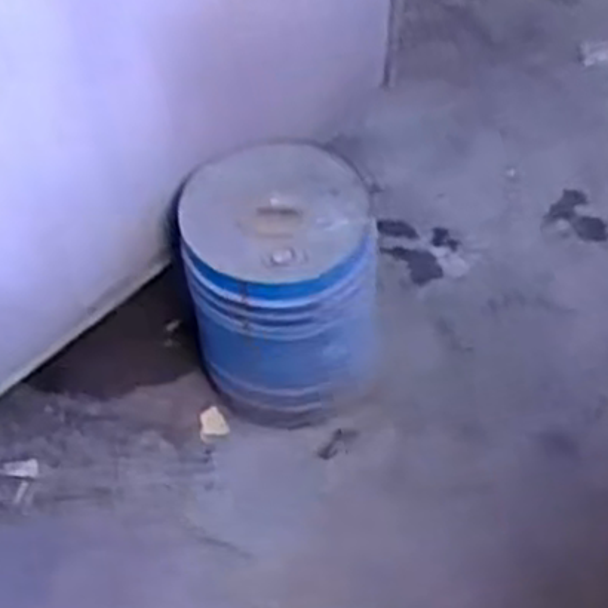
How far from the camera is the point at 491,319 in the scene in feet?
5.889

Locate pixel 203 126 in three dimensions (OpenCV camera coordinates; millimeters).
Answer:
(-133, -236, 1563)

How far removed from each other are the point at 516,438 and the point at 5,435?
30.38 inches

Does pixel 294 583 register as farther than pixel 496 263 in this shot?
No

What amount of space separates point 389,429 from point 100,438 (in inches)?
17.21

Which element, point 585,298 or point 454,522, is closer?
point 454,522

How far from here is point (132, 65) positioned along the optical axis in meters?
1.357

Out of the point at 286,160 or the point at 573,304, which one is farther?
the point at 573,304

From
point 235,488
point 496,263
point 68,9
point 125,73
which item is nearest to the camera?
point 68,9

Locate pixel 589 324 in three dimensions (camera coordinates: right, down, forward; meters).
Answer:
(0.445, 0.031, 1.757)

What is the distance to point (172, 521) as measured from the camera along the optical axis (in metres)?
1.651

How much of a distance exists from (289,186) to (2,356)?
0.435 metres

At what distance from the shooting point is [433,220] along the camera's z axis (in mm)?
1984

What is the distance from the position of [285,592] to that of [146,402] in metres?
0.364

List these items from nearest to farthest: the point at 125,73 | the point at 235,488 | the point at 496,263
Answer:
the point at 125,73 → the point at 235,488 → the point at 496,263

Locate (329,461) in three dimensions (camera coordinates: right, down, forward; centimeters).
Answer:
(3.9, 23.9, 170.4)

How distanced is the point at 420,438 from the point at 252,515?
10.89 inches

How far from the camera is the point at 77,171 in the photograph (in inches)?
55.37

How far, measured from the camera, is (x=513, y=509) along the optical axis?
1.618 metres

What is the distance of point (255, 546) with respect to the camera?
1626mm

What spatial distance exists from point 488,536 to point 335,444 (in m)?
0.272

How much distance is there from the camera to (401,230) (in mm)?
1924

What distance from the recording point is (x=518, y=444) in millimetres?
1673
